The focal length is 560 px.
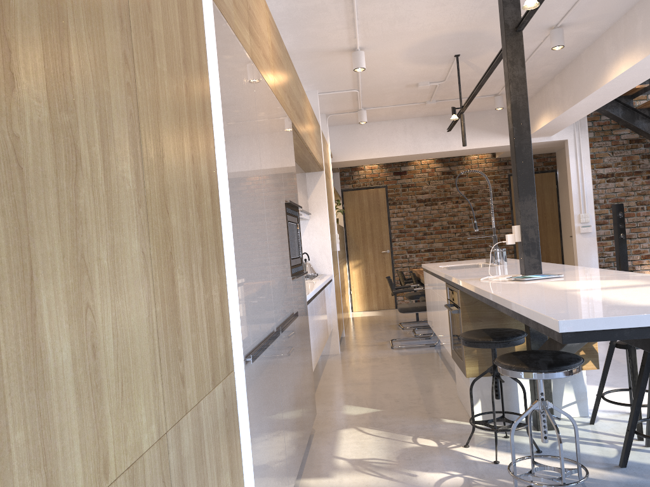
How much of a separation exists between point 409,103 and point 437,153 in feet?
3.82

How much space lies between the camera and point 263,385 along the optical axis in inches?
81.6

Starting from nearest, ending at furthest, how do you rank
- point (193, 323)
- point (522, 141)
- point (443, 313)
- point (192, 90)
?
point (193, 323)
point (192, 90)
point (522, 141)
point (443, 313)

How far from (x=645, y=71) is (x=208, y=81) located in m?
4.49

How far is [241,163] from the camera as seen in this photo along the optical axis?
2.01 metres

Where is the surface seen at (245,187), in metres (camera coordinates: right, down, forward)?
(-0.29, -0.24, 2.05)

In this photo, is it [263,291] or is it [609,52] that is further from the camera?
[609,52]

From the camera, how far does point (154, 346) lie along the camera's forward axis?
110 centimetres

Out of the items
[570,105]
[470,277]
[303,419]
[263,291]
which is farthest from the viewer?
[570,105]

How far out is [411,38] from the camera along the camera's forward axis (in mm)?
4753

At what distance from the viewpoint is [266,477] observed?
6.54 ft

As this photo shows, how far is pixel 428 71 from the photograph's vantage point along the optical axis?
5757 millimetres

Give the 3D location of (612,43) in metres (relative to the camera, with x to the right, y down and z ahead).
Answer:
(2.49, -1.81, 4.88)

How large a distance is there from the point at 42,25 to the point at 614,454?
121 inches

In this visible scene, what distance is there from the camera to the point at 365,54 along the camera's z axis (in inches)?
200

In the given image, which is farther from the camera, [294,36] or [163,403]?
[294,36]

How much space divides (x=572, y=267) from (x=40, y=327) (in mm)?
3423

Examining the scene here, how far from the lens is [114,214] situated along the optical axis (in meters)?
0.97

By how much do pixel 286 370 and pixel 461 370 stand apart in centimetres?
156

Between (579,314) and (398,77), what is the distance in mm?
4649

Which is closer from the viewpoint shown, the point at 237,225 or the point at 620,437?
the point at 237,225

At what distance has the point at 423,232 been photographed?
9.64 meters

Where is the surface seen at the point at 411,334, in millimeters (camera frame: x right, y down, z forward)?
(1065, 1020, 6967)
